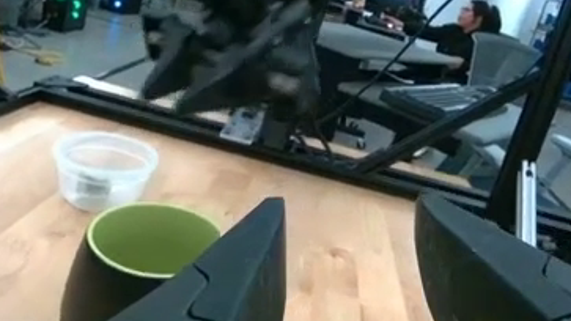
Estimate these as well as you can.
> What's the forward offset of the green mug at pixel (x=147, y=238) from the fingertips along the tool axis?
7.9in.
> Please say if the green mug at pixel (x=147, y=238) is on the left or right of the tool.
Left.
